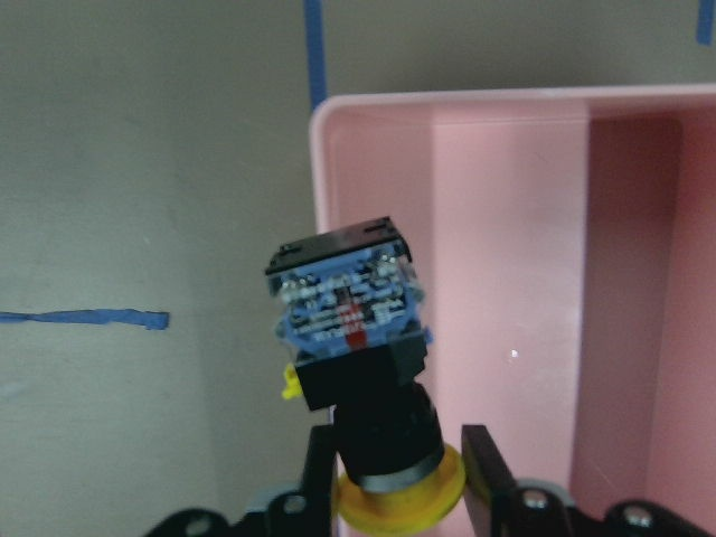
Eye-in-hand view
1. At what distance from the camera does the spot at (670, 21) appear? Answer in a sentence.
Relative to the camera, the spot at (670, 21) sits at a depth of 0.304 m.
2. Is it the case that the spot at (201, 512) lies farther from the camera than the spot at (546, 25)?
No
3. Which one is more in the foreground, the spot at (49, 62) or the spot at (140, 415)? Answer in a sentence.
Weighing the spot at (49, 62) against the spot at (140, 415) for camera distance, the nearer is the spot at (49, 62).
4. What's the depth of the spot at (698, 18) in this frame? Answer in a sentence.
Along the camera's viewing axis, the spot at (698, 18) is 0.305 m out.
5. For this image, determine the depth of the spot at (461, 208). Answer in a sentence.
The spot at (461, 208) is at a depth of 0.321 m.
